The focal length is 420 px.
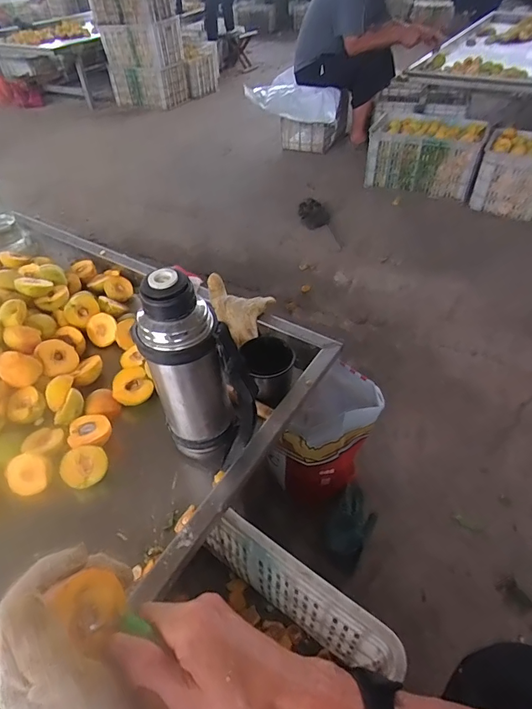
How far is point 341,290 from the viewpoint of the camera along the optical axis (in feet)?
6.270

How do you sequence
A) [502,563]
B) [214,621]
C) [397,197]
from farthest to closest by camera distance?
[397,197] → [502,563] → [214,621]

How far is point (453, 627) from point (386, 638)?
385 millimetres

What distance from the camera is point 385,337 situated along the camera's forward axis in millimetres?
1962

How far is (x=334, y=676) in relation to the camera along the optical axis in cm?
29.0

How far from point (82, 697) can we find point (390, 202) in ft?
8.562

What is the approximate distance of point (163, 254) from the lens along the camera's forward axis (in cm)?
234.9

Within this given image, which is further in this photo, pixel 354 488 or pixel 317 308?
pixel 317 308

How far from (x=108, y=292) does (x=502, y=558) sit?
101.7 centimetres

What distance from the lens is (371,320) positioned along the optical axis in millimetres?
1950

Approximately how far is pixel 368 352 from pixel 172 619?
5.965 feet

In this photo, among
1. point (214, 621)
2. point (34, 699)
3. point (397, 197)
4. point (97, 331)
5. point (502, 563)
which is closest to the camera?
point (34, 699)

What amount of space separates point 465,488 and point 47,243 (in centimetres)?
135.2

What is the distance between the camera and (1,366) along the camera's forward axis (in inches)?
26.82

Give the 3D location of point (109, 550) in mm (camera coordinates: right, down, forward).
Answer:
(-198, 249, 539)

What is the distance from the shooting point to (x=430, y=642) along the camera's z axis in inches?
32.69

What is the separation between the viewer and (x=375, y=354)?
6.588ft

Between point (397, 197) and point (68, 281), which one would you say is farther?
point (397, 197)

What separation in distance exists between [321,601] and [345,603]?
0.055m

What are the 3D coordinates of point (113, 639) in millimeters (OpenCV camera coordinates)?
(-99, 185, 276)

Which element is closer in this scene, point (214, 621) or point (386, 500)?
point (214, 621)

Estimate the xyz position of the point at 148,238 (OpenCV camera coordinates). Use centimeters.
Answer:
(-65.1, -64.5, 235.0)

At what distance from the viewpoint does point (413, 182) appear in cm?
261.8
